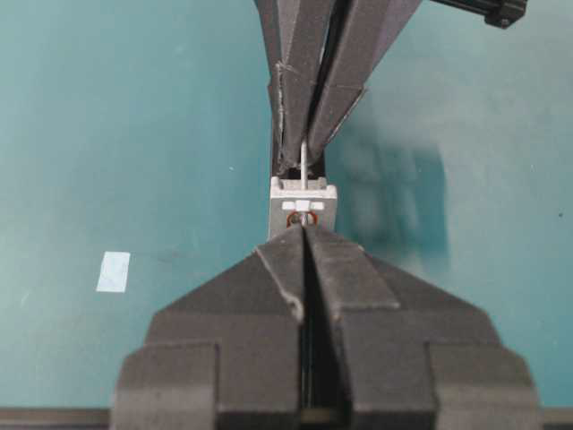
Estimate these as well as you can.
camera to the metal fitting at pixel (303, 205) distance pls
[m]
0.177

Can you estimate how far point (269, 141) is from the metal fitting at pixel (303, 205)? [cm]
9.2

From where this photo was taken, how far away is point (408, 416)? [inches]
2.6

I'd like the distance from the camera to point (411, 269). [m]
0.224

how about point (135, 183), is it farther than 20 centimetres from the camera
yes

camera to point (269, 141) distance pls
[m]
0.262

